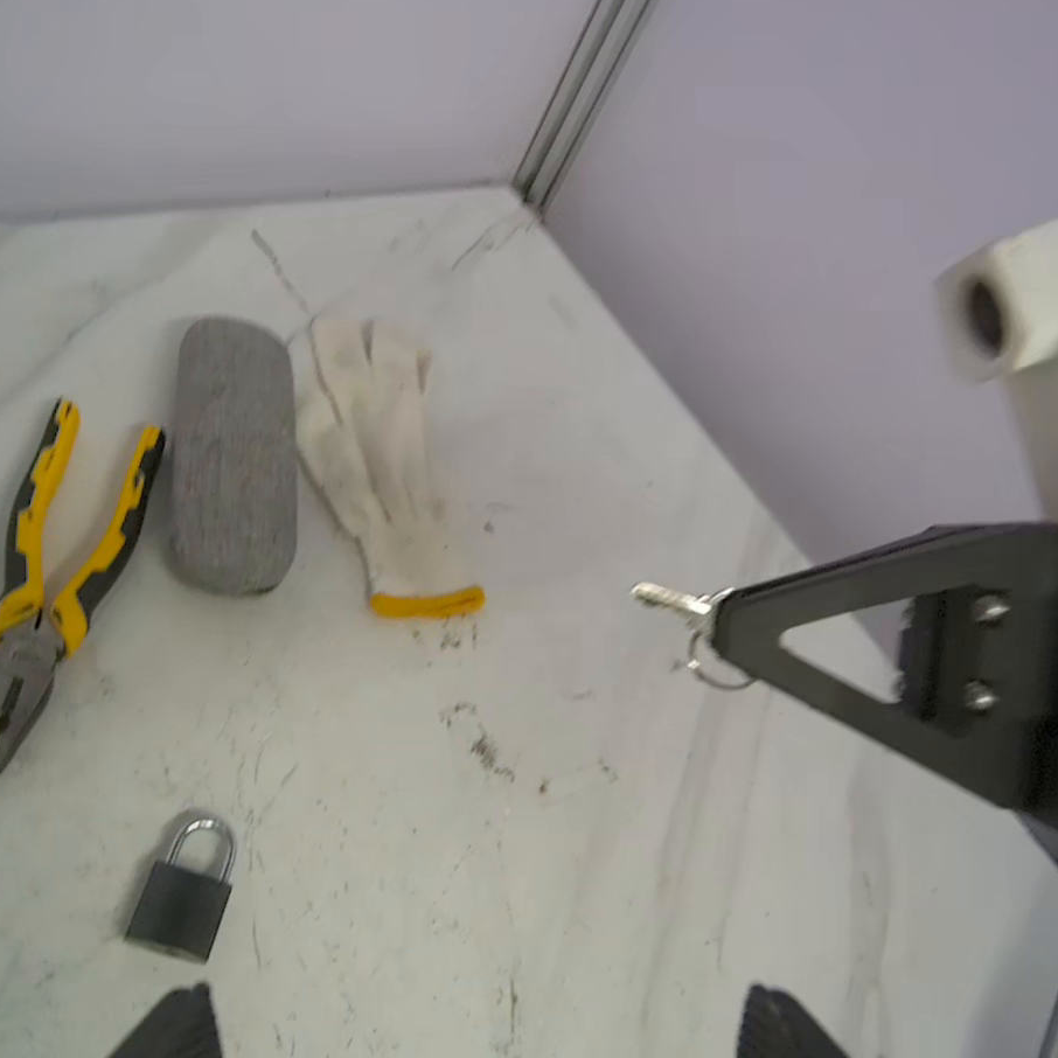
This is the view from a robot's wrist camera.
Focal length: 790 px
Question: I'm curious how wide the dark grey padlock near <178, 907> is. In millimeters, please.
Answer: A gripper closing on the dark grey padlock near <178, 907> needs an opening of about 33 millimetres.

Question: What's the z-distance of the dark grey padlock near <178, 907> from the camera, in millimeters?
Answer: The camera depth at the dark grey padlock near <178, 907> is 305 millimetres.

